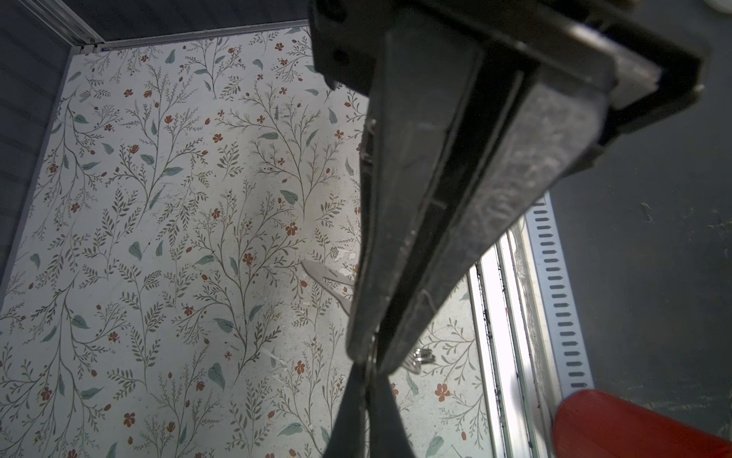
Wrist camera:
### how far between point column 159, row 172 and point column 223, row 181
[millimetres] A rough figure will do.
It comes to 119 mm.

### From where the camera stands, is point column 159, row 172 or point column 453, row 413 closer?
Point column 453, row 413 is nearer.

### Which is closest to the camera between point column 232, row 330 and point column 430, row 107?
Point column 430, row 107, it seems.

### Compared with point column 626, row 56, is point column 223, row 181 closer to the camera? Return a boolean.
false

